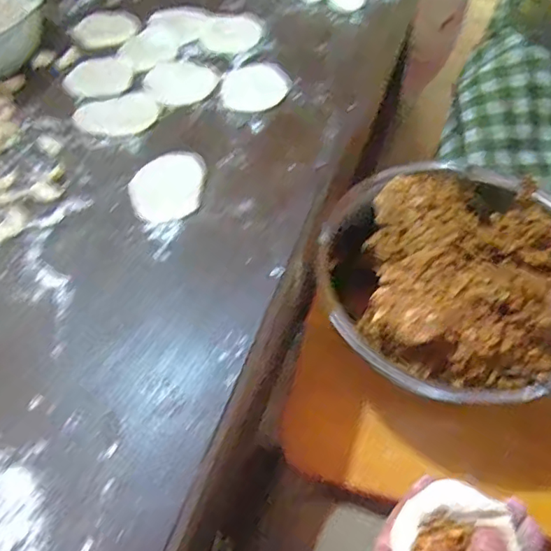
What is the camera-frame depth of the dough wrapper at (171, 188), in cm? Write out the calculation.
Opposite edges: (127, 188), (203, 188)
Real size across the view ≈ 7.0 cm
Size in the image = 203 − 127 = 76 px
Focal length ≈ 540 px
Depth = focal length × real size ÷ size in the image = 540 × 7.0 ÷ 76 = 49.7 cm
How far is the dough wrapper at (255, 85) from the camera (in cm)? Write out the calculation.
Opposite edges: (220, 98), (289, 78)
Real size across the view ≈ 7.9 cm
Size in the image = √((289 − 220)² + (98 − 78)²) = 72 px
Depth = focal length × real size ÷ size in the image = 540 × 7.9 ÷ 72 = 59.2 cm
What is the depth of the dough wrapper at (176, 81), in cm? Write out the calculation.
Opposite edges: (143, 87), (219, 78)
Real size across the view ≈ 8.5 cm
Size in the image = √((219 − 143)² + (87 − 78)²) = 77 px
Depth = focal length × real size ÷ size in the image = 540 × 8.5 ÷ 77 = 59.6 cm
